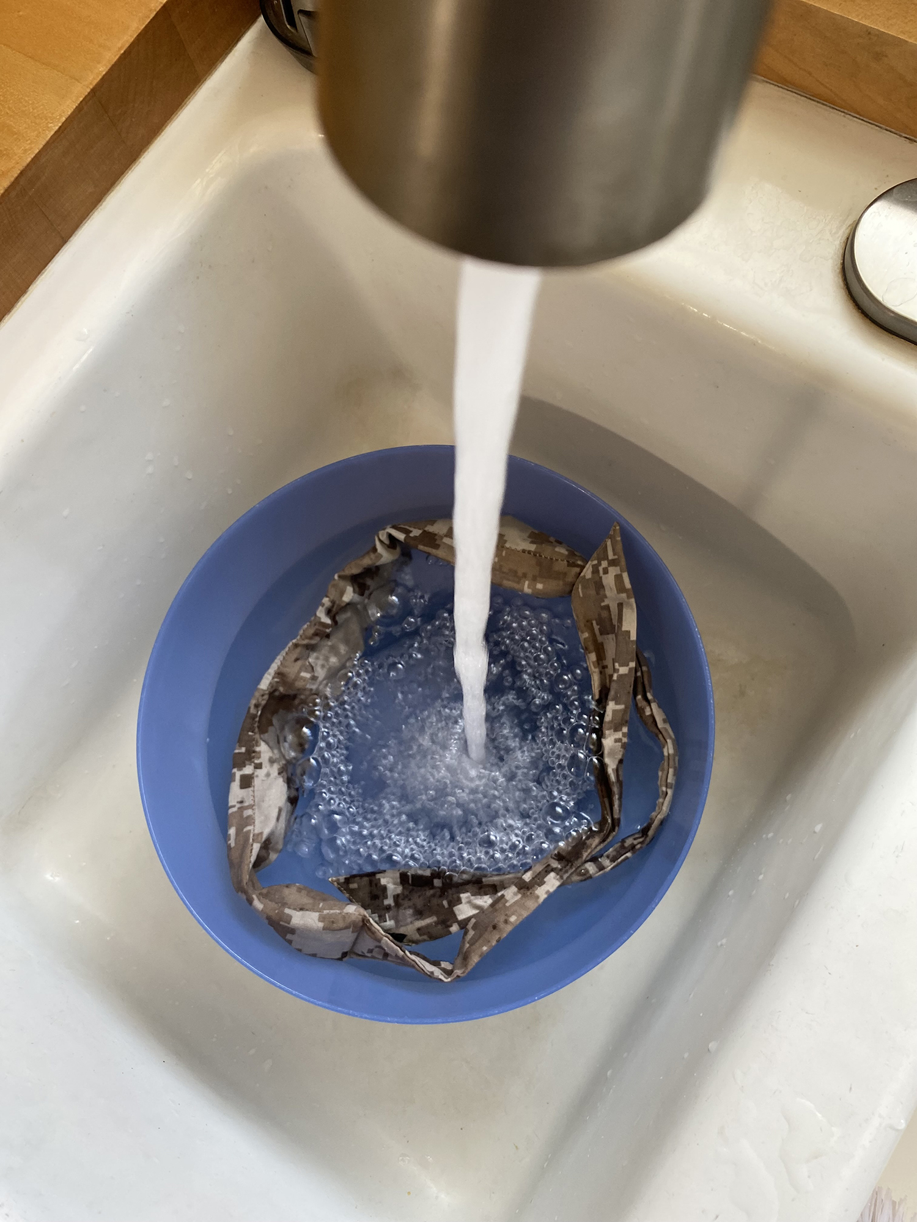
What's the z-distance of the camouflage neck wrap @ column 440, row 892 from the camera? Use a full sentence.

Measured from the camera, the camouflage neck wrap @ column 440, row 892 is 496 mm away.

